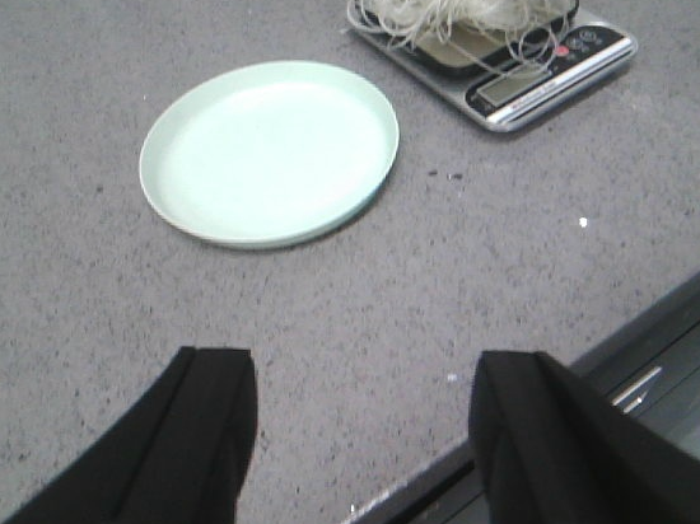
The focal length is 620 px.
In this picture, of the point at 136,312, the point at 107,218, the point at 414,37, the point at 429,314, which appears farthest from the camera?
the point at 414,37

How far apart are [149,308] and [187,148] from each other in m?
0.137

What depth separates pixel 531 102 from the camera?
433 mm

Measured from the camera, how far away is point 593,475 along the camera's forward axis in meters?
0.083

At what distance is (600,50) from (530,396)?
1.415ft

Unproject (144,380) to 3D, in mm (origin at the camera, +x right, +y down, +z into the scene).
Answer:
(-116, 67, 360)

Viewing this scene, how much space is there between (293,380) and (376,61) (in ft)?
0.952

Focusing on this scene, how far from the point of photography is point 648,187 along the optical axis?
0.402 metres

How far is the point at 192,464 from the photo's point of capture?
0.083 metres

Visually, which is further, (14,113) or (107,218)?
(14,113)

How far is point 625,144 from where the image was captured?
427mm

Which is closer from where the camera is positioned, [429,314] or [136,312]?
[429,314]

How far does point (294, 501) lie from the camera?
1.015 feet

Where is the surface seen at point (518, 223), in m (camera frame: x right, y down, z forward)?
(0.108, -0.025, 0.397)

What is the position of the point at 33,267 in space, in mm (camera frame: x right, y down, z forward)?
(-209, 4, 421)

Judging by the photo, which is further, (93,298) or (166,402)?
(93,298)

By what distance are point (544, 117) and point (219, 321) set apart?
272 millimetres

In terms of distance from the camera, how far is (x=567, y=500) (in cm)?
7.9

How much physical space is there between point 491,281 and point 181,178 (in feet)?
0.755

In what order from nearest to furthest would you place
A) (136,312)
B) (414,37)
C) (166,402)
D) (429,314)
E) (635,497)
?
(635,497), (166,402), (429,314), (136,312), (414,37)

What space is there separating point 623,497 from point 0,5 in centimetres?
74.3

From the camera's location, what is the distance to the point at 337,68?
1.573ft

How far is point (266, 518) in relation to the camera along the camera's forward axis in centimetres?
30.7
